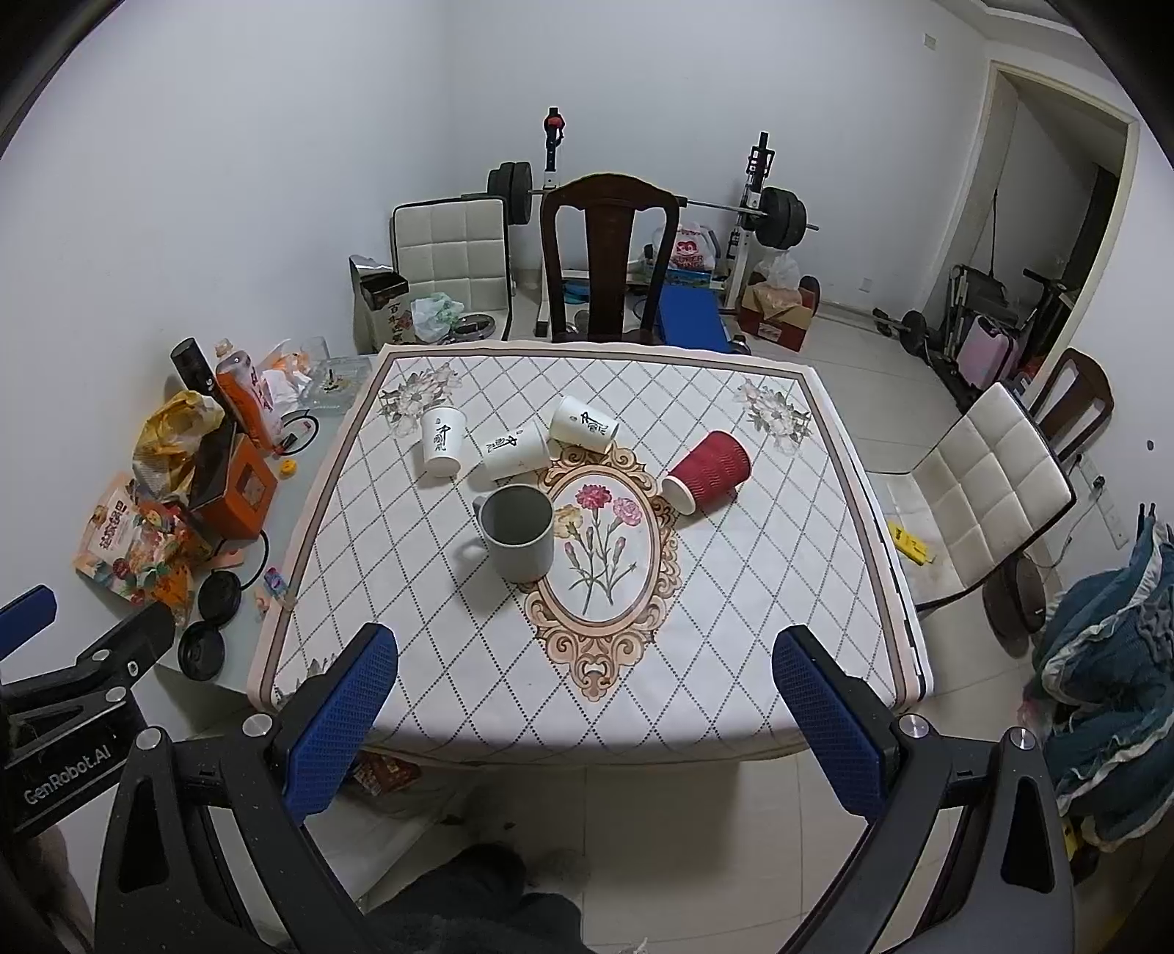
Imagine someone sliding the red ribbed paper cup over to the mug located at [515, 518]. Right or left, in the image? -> Left
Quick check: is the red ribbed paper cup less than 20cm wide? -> Yes
